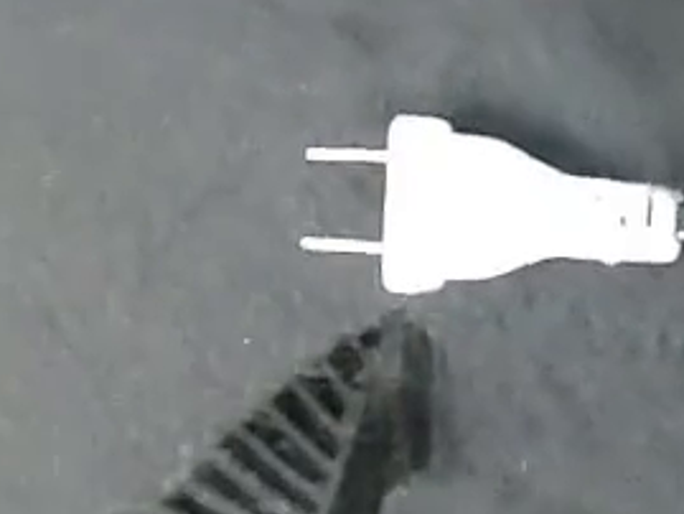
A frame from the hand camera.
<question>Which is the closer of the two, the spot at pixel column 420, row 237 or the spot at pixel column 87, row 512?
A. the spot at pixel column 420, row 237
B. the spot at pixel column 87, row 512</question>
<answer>A. the spot at pixel column 420, row 237</answer>
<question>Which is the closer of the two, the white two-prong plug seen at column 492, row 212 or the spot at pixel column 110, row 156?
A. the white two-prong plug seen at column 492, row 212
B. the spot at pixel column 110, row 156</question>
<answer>A. the white two-prong plug seen at column 492, row 212</answer>
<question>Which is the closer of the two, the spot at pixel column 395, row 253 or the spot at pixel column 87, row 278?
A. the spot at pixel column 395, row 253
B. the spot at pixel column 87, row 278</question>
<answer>A. the spot at pixel column 395, row 253</answer>
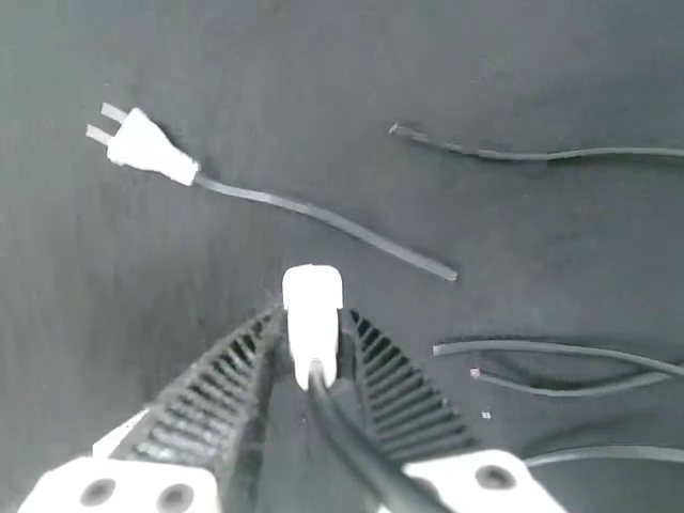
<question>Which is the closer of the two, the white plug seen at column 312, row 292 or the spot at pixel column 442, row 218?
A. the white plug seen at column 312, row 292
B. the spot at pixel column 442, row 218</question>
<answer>A. the white plug seen at column 312, row 292</answer>
